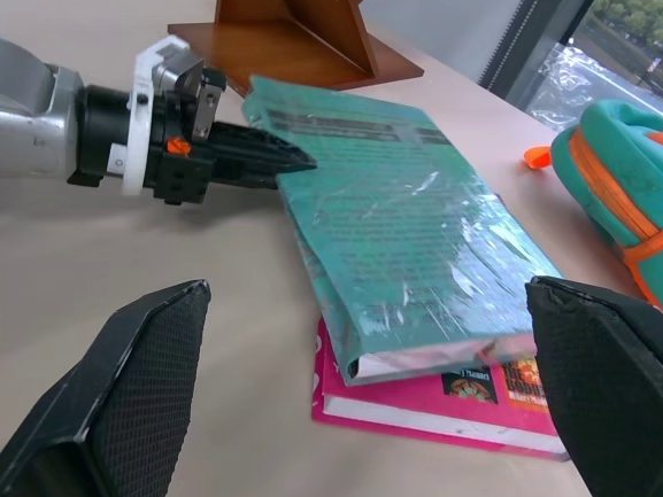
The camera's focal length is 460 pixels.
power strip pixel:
power strip not visible
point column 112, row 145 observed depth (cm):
23.7
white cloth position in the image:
not in frame
